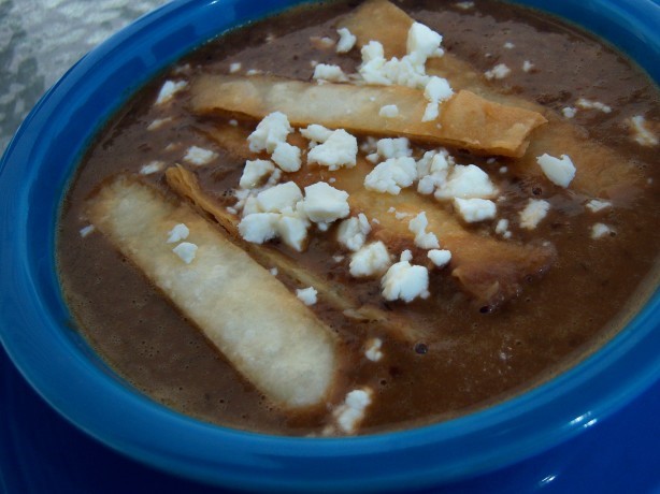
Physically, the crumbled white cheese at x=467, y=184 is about 11 millimeters in length.
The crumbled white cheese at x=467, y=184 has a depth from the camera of 221 millimeters.
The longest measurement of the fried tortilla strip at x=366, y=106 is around 76 millimeters.
